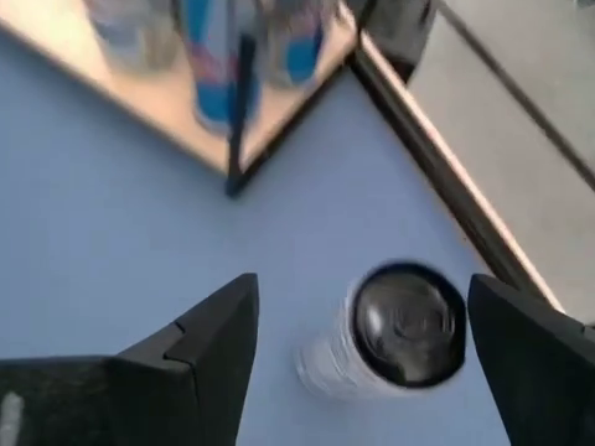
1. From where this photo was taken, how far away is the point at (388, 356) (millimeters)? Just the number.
149
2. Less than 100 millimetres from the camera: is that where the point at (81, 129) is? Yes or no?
no
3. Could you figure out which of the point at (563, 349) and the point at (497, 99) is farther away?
point at (497, 99)
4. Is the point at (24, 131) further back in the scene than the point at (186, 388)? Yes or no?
yes
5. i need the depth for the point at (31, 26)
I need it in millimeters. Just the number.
324
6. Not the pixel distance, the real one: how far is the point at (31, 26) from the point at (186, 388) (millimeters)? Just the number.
364
